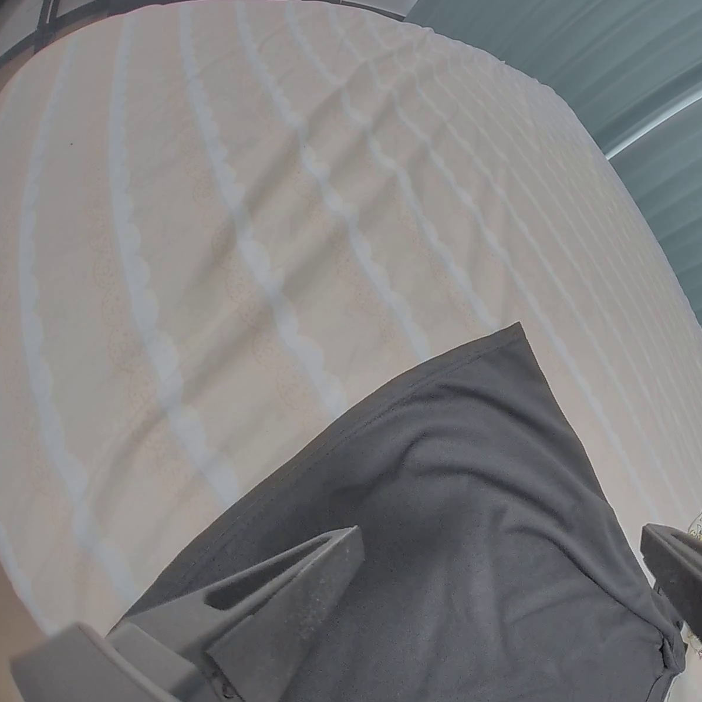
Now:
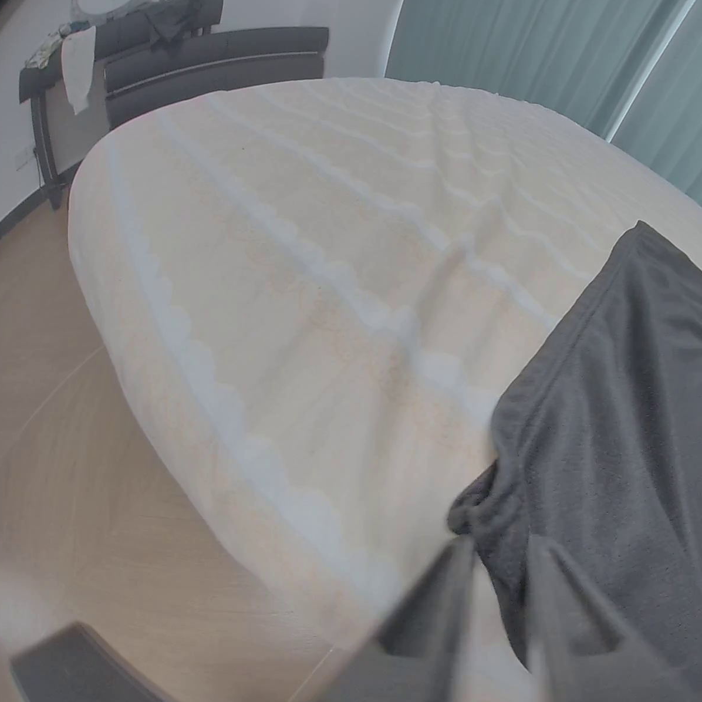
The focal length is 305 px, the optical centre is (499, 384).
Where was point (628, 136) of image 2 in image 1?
[634, 159]
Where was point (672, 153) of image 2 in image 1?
[671, 193]
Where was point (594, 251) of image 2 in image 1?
[404, 367]
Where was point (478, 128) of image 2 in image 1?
[405, 108]
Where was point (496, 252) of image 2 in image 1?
[220, 391]
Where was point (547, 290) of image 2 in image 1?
[264, 459]
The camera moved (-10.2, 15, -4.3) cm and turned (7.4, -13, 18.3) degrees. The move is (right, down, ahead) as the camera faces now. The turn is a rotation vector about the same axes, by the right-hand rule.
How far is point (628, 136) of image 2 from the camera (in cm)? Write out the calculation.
Match in image 1: (634, 159)
Lens distortion: too large to triangulate
Depth: about 114.7 cm
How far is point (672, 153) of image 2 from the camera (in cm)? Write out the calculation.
Match in image 1: (671, 193)
Lens distortion: too large to triangulate
Depth: about 109.8 cm
